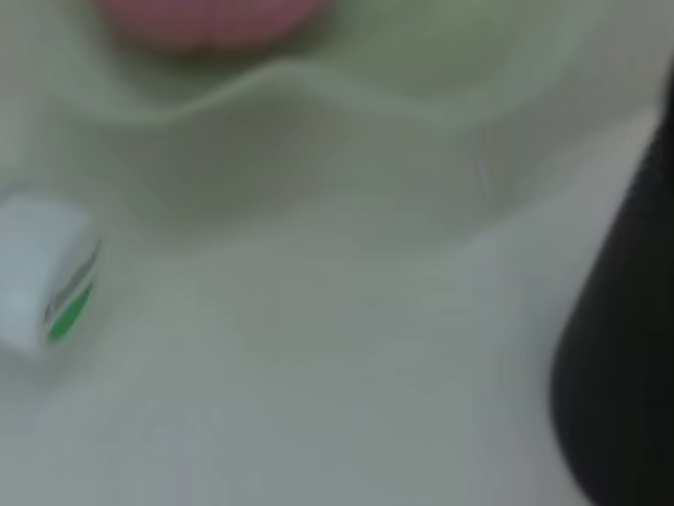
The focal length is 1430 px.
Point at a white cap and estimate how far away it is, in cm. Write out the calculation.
Position in the image: (29, 284)
Endpoints: (7, 346), (56, 201)
Span in pixels = √((56 − 7)² + (346 − 201)²) = 153 px
Physical span ≈ 3.2 cm
Depth = focal length × physical span ÷ span in pixels = 1430 × 3.2 ÷ 153 = 29.9 cm
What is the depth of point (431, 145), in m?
0.34
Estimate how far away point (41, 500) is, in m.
0.30
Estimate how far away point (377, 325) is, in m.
0.32
